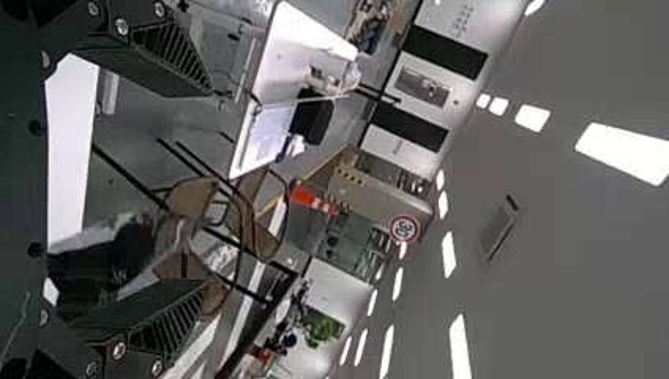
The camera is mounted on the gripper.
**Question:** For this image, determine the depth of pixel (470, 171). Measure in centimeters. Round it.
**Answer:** 644

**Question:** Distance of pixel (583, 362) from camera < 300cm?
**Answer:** yep

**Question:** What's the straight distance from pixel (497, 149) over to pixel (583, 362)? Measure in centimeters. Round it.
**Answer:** 399

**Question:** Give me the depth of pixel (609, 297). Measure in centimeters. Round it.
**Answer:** 206

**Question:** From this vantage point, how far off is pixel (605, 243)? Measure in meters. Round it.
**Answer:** 2.30

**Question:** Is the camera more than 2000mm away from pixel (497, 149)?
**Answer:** yep

